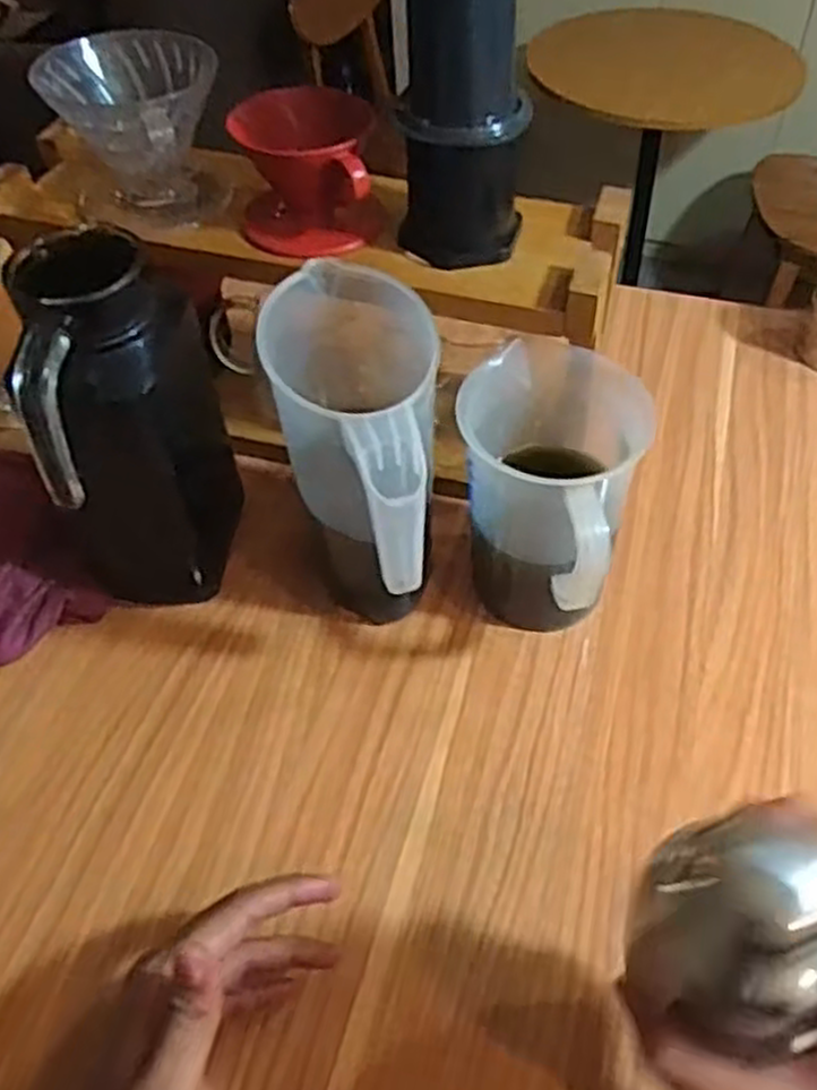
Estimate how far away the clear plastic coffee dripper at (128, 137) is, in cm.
60.7
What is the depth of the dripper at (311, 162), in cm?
57.6
